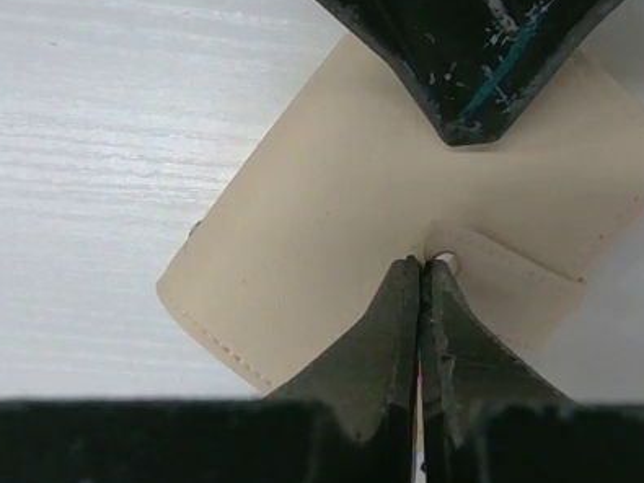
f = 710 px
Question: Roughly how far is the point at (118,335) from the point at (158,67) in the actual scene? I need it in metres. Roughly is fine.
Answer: 0.07 m

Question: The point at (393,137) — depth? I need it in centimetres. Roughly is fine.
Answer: 15 cm

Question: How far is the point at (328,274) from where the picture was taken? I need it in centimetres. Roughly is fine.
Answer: 16 cm

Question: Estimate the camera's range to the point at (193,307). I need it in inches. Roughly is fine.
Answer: 6 in

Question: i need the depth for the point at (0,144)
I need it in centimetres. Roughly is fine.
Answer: 18 cm

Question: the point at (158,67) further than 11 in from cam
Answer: no

